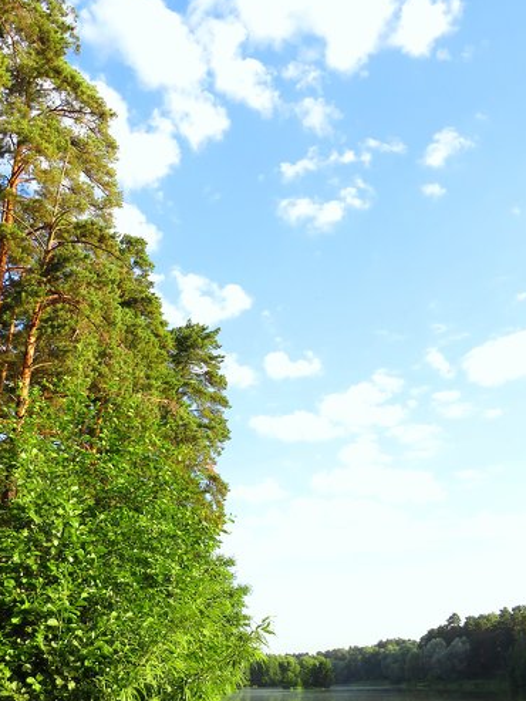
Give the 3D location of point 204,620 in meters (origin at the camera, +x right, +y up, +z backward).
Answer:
(-0.78, -3.57, -9.04)

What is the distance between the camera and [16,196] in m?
17.4

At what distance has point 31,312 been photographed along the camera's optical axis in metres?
17.7

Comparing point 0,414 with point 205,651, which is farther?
point 0,414

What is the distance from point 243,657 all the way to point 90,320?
994 cm

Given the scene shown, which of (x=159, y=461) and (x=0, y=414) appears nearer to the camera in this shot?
(x=159, y=461)

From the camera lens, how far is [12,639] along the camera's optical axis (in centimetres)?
728

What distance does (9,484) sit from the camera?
8.73 metres

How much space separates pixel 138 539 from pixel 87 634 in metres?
1.49

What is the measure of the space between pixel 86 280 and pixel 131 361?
2366 millimetres

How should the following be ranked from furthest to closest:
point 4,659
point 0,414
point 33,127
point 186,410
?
point 186,410, point 0,414, point 33,127, point 4,659

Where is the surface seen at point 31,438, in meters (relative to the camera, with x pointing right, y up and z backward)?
(-2.86, -1.10, -8.65)

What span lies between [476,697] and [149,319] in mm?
67886

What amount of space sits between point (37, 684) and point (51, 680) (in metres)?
0.31

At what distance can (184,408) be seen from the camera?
2379cm

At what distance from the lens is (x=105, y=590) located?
756cm

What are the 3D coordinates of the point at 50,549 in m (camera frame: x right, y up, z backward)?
(-2.39, -2.24, -7.76)

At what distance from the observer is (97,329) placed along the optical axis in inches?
710

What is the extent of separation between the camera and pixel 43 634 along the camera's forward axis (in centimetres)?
701

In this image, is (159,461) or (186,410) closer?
(159,461)

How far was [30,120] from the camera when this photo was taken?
15.4m

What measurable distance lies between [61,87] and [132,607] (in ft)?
43.0

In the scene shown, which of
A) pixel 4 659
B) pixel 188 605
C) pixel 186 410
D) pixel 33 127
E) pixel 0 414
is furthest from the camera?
pixel 186 410
